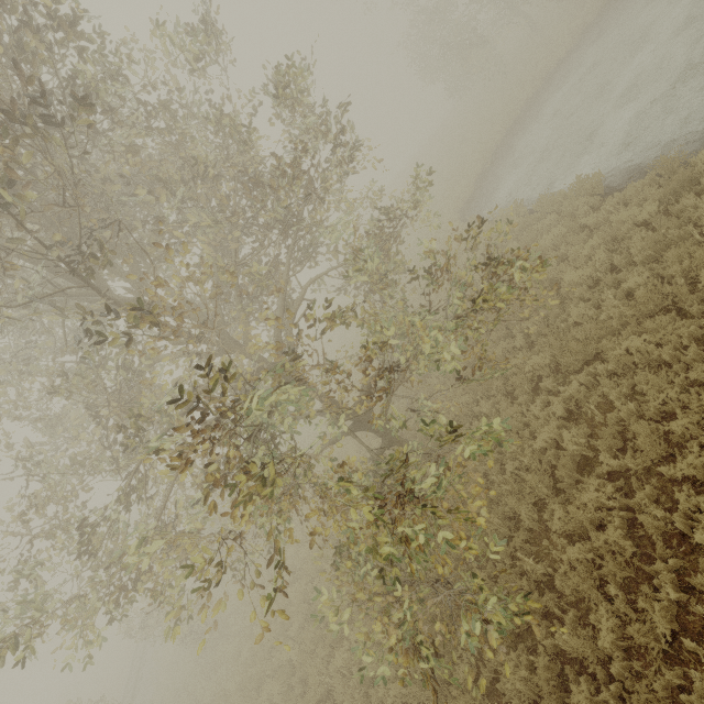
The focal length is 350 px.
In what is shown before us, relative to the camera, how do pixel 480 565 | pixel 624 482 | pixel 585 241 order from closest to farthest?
pixel 624 482
pixel 480 565
pixel 585 241

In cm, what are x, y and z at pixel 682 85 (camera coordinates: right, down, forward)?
(990, -799, 1055)

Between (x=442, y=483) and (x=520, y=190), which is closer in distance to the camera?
(x=442, y=483)

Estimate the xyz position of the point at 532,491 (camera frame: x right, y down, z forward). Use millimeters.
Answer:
(3592, 2763, 6988)

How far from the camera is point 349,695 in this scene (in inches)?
325

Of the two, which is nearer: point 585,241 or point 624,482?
point 624,482

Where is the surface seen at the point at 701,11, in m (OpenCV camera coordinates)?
(11.53, -11.24, 11.62)

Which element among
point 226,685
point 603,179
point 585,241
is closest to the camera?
point 585,241

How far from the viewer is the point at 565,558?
575cm

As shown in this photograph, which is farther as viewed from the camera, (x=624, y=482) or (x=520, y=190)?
(x=520, y=190)

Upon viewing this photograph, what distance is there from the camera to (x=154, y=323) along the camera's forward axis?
4250 millimetres

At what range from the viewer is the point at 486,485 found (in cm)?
835

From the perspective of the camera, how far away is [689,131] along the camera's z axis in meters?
9.29

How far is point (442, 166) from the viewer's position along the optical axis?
86.8 ft

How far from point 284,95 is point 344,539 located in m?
11.9

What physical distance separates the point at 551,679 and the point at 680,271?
25.0ft

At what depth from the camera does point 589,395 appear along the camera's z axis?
749 centimetres

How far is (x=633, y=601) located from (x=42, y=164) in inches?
440

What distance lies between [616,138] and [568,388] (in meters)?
9.95

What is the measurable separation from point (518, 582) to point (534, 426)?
3.09m

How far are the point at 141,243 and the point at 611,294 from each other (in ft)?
35.2

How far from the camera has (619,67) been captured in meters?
14.0
